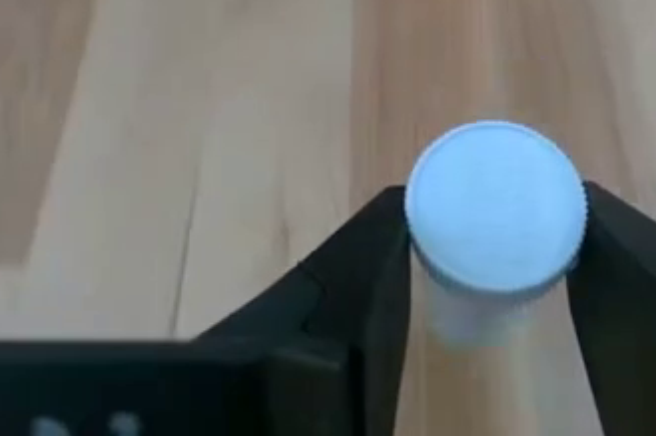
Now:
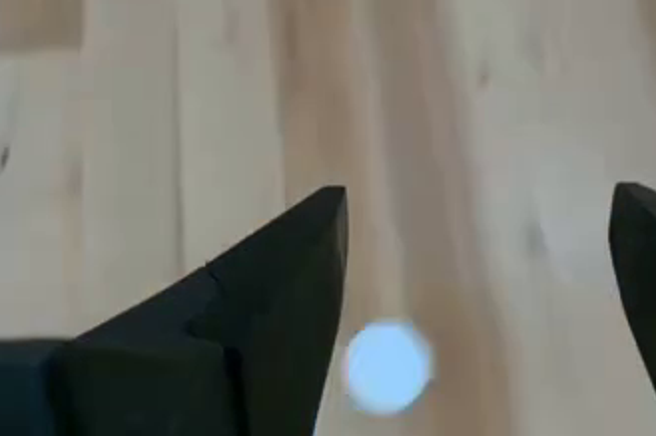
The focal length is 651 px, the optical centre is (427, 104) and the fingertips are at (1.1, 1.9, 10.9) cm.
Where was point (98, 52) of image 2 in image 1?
[51, 269]
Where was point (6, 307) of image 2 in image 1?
out of view
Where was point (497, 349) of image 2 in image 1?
out of view
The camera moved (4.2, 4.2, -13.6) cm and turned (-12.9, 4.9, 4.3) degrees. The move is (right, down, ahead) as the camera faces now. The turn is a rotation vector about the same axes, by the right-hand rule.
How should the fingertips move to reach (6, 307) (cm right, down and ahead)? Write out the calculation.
In image 1: out of view, so can't triangulate
Depth by eye ~ 25.8 cm
Right of the camera ~ -16.9 cm
Down from the camera ~ 8.2 cm
Offset = (right, down, depth) - fingertips = (-16.9, 8.2, 25.8) - (1.1, 1.9, 10.9) = (-18.0, 6.3, 14.9) cm
Would the fingertips close on that exact spot? no
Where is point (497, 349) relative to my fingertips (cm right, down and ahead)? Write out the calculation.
In image 1: out of view, so can't triangulate
Depth by eye ~ 25.2 cm
Right of the camera = (x - centre x) * depth / focal length = (497 - 427) * 25.2 / 651 = 2.7 cm
Down from the camera = (y - centre y) * depth / focal length = (349 - 104) * 25.2 / 651 = 9.5 cm
Offset = (right, down, depth) - fingertips = (2.7, 9.5, 25.2) - (1.1, 1.9, 10.9) = (1.6, 7.6, 14.3) cm
Would the fingertips close on that exact spot? no
